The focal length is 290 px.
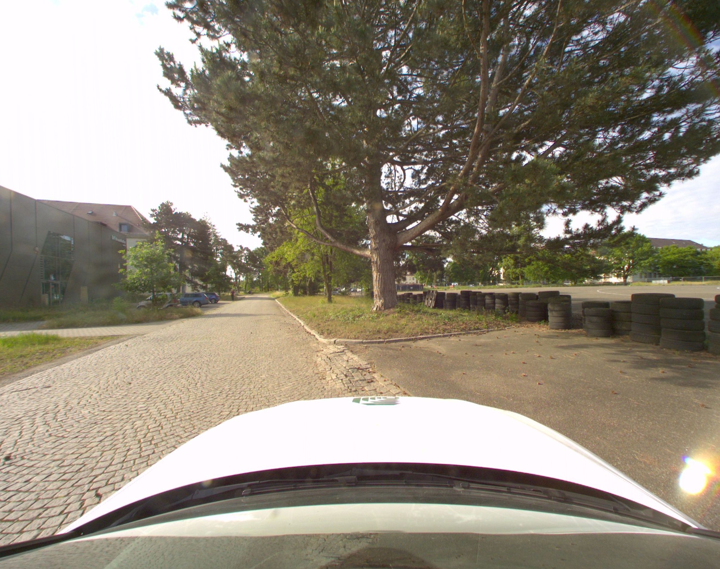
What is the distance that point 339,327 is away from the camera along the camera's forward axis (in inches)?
371

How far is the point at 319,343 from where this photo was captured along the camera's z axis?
8204 millimetres

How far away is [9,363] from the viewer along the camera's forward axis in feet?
23.3

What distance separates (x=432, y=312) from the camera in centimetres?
1187

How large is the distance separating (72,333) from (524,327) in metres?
17.1

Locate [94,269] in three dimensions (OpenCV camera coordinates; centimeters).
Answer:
(-3233, -177, 3666)

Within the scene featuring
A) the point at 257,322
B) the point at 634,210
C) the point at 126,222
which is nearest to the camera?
the point at 634,210

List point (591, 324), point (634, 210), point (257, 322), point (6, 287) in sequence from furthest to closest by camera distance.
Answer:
point (6, 287)
point (257, 322)
point (634, 210)
point (591, 324)

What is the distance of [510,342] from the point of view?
6.94 m

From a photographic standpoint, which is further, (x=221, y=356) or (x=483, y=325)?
(x=483, y=325)

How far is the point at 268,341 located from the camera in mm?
8673

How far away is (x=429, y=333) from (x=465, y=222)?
324 cm

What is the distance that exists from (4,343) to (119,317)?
680 cm

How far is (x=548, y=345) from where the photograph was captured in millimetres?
6451

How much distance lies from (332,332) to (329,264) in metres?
14.7

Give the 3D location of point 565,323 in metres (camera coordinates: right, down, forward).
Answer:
(6.39, 1.18, 8.63)

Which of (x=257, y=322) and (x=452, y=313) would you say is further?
(x=257, y=322)

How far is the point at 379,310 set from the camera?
11.2m

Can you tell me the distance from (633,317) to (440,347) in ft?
15.9

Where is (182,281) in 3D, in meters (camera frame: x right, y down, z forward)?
(-12.16, -0.20, 20.40)

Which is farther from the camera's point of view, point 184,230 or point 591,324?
point 184,230

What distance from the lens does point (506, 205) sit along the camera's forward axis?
4.84 meters

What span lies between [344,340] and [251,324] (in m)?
6.84
